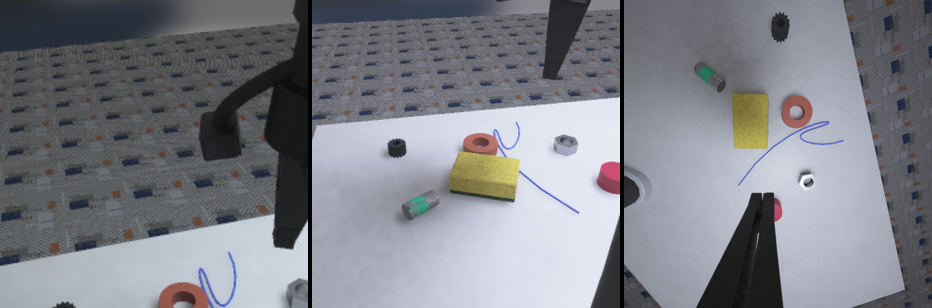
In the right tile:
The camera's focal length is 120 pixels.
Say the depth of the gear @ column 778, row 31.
~22.0 centimeters.
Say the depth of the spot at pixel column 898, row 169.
~127.2 centimeters.
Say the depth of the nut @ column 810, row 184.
~29.1 centimeters.
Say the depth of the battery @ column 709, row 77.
~22.1 centimeters.
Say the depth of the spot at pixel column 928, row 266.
~155.1 centimeters.
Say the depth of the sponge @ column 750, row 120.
~22.9 centimeters.
